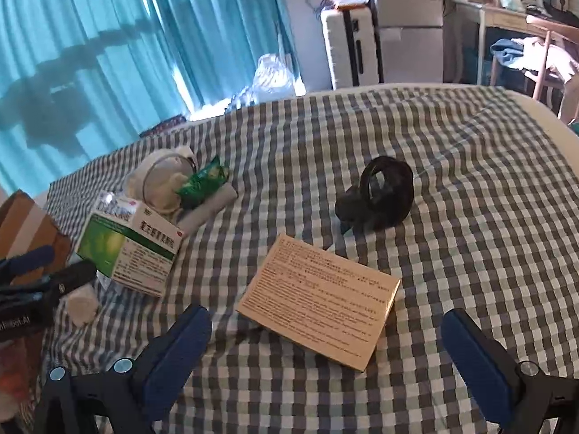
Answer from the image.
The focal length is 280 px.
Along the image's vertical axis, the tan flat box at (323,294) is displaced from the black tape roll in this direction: down.
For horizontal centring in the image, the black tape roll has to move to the left.
